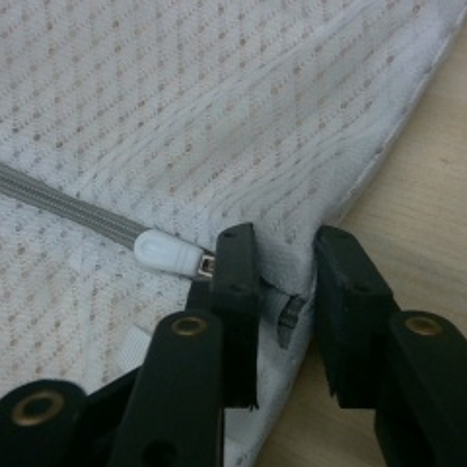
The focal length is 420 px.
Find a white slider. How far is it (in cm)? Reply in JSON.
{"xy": [166, 253], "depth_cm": 10.7}
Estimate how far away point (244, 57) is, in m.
0.12
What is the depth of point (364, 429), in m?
0.10
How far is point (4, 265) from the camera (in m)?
0.13
